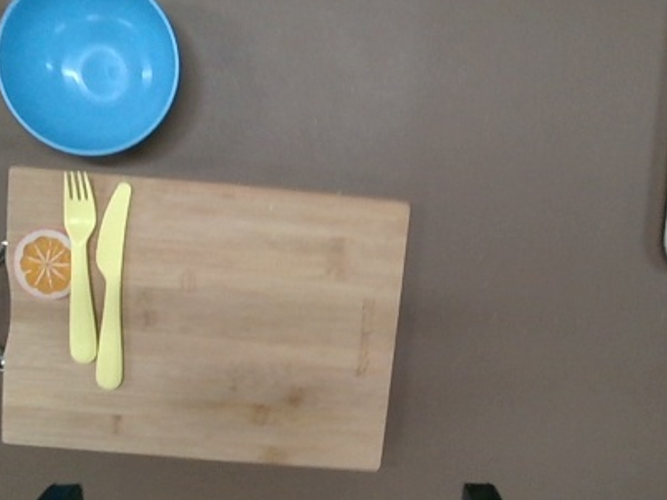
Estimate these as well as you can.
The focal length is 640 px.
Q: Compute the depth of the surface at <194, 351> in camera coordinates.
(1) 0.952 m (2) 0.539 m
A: 2
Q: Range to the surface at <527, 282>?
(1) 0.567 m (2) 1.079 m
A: 1
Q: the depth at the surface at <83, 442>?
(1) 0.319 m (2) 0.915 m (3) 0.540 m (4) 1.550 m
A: 3
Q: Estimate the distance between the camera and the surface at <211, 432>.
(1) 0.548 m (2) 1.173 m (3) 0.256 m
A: 1
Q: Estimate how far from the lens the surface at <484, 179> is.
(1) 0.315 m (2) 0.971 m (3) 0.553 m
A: 3
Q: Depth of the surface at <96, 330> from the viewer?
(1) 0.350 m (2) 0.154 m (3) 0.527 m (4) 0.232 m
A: 3
